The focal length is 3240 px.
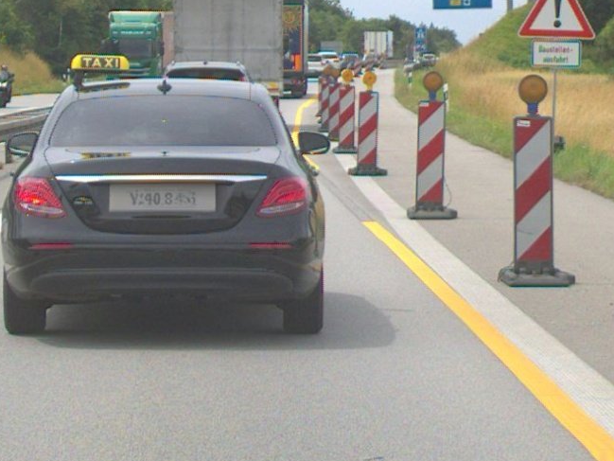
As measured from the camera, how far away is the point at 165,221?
665 inches

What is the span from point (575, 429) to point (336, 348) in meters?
3.88

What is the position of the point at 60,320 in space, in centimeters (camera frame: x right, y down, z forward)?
(-135, 49, 1766)

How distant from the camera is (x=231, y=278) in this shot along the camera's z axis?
16.9 metres

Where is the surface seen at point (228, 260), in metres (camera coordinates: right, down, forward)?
(-0.41, 0.15, 16.84)

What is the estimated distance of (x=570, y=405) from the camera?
14.7 m

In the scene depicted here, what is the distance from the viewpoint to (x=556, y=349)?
17.7 meters

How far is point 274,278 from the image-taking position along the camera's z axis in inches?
663

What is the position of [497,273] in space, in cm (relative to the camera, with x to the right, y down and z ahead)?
(141, 31, 2415)

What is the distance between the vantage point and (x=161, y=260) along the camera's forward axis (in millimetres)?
16868

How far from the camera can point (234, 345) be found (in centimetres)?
1806

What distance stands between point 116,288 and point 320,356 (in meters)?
1.21

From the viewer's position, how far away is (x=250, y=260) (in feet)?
55.3

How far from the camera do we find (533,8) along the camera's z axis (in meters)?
48.9
